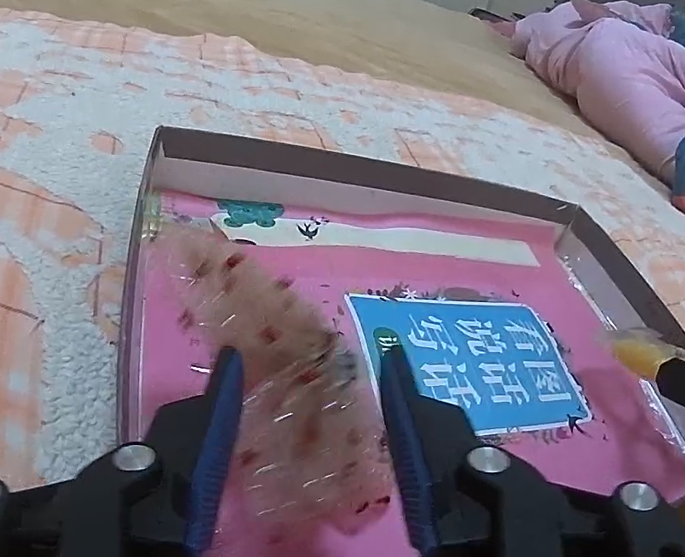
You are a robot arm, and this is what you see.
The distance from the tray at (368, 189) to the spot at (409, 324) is 0.095 meters.
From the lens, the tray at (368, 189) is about 0.299 meters away.
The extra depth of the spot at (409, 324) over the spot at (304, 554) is 0.098 meters.
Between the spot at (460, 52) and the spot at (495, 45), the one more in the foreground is the spot at (460, 52).
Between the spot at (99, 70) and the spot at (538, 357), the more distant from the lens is the spot at (99, 70).
